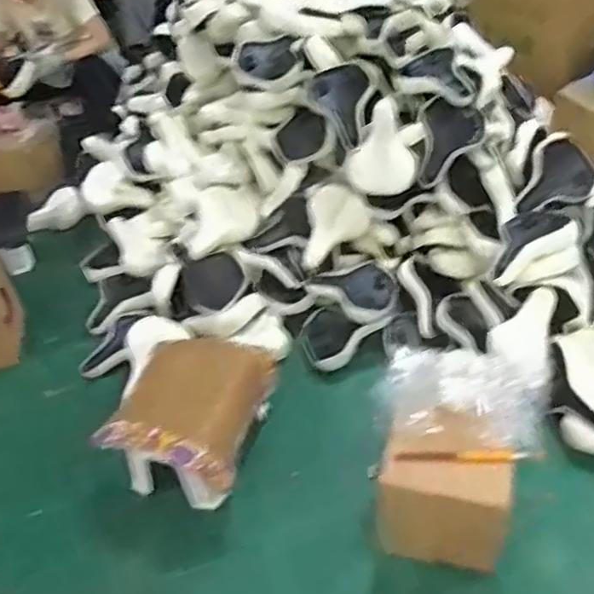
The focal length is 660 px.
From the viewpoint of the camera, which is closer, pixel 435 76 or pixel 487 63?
pixel 435 76

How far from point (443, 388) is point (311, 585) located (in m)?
0.500

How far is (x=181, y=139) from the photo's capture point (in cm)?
226.4

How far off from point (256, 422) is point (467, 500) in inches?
22.01

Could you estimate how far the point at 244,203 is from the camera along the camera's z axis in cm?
205.5

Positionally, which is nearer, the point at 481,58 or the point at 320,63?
the point at 320,63

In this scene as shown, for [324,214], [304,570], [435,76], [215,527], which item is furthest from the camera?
[324,214]

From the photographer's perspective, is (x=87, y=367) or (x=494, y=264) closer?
(x=494, y=264)

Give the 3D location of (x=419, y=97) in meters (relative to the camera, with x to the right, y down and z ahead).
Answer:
(0.341, -0.554, 1.807)

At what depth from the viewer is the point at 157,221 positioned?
2.206m

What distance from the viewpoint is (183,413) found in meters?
1.676

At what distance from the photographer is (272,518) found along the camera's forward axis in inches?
61.37

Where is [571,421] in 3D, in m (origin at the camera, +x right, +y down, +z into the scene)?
(0.665, 0.301, 1.582)

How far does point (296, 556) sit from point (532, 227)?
99.6 centimetres

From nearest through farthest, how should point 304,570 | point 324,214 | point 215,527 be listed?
point 304,570, point 215,527, point 324,214

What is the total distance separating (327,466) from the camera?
5.353 feet

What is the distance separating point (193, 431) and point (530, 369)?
856 millimetres

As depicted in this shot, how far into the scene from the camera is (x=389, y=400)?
1.458m

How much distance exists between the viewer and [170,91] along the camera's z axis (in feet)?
8.069

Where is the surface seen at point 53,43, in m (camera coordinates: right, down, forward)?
(-0.944, -0.982, 2.569)

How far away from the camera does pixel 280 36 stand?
1.989m

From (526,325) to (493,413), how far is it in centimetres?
39.0

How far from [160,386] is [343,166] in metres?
0.821
